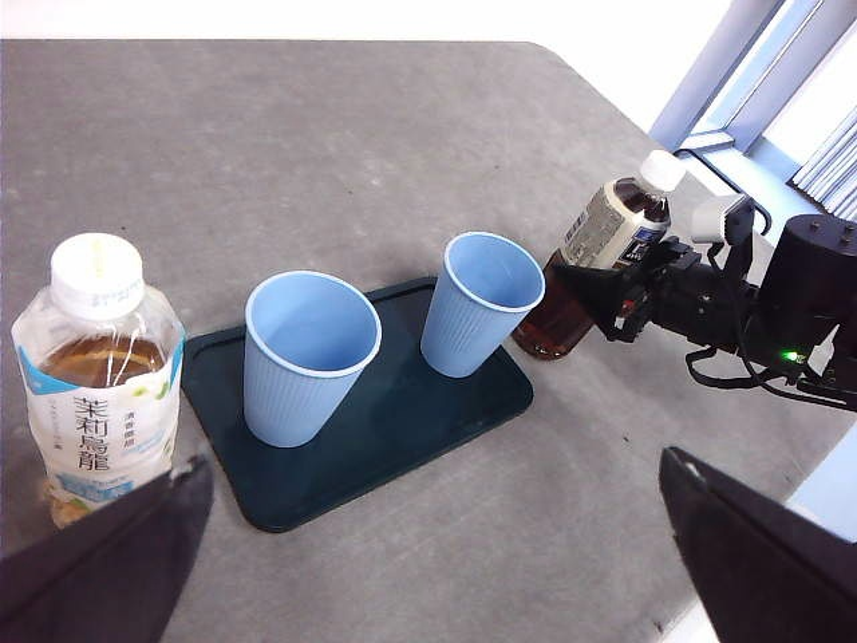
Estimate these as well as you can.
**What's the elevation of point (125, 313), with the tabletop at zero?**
Point (125, 313) is 194 millimetres above the tabletop.

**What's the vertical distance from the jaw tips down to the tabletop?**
The tool tip's height over the tabletop is 296 millimetres.

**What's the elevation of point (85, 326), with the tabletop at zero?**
Relative to the tabletop, the height of point (85, 326) is 188 millimetres.

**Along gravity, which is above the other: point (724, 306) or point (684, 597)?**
Of point (724, 306) and point (684, 597), point (724, 306) is higher.

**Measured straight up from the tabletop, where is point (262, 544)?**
Relative to the tabletop, the height of point (262, 544) is 0 millimetres.

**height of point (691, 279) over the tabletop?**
Measured up from the tabletop, point (691, 279) is at 160 millimetres.

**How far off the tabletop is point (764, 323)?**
Measured up from the tabletop, point (764, 323) is at 173 millimetres.

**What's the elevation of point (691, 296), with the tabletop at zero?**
Relative to the tabletop, the height of point (691, 296) is 152 millimetres.

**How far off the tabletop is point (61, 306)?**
Relative to the tabletop, the height of point (61, 306) is 195 millimetres.

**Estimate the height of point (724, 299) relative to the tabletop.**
Relative to the tabletop, the height of point (724, 299) is 166 millimetres.

